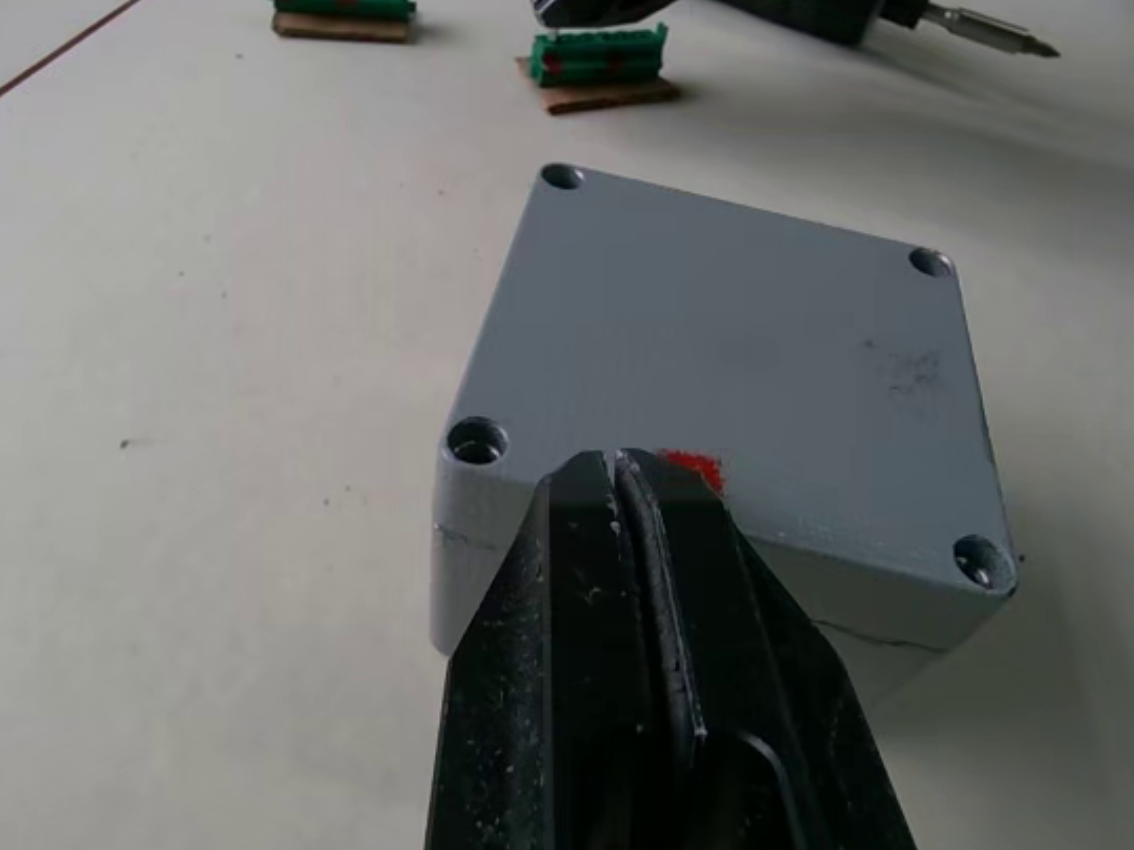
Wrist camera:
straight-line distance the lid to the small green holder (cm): 17.9
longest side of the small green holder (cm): 4.4
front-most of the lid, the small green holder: lid
